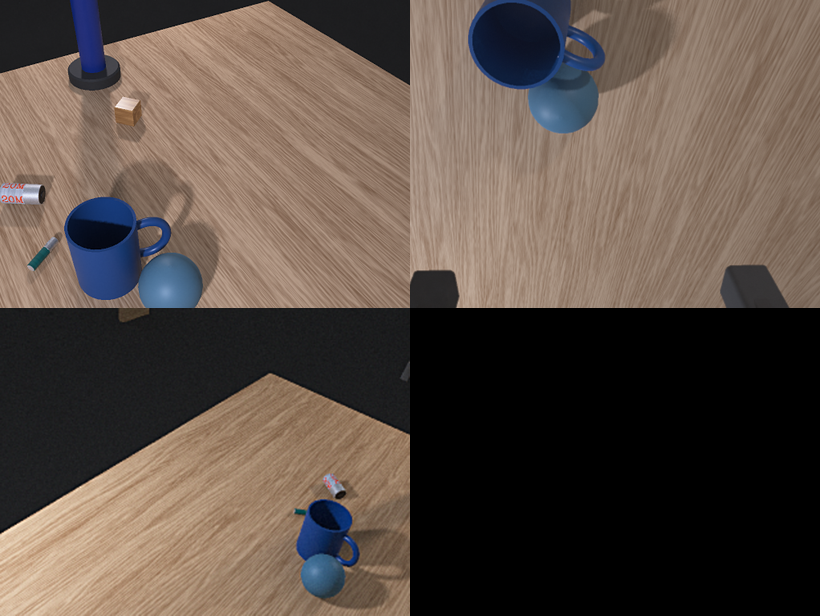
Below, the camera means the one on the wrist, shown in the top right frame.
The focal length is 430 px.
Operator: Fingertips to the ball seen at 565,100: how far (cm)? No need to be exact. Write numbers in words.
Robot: twenty-eight centimetres
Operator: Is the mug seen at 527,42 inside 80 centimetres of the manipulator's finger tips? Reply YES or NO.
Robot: YES
